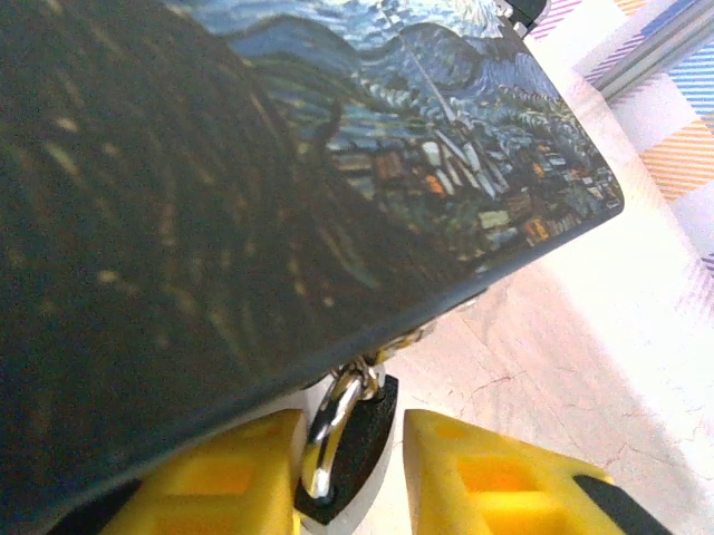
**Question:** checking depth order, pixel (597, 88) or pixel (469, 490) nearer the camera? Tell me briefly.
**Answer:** Pixel (469, 490), I think.

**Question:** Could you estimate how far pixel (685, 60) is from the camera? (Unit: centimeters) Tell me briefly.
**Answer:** 61.0 cm or so.

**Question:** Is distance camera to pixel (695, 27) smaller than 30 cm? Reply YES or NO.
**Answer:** NO

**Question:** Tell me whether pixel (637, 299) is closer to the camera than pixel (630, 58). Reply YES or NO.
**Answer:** YES

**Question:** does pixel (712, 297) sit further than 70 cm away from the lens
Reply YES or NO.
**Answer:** NO

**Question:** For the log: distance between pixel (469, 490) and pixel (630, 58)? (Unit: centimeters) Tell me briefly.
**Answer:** Roughly 77.3 cm.

